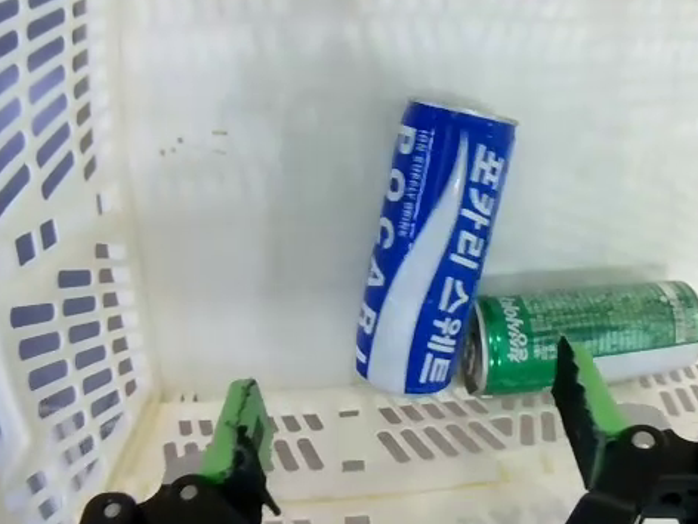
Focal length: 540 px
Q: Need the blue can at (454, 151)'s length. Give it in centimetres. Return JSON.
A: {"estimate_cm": 13.0}
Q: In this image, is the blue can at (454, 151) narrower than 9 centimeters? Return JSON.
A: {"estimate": true}
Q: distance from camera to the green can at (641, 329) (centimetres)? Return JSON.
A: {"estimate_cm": 25.2}
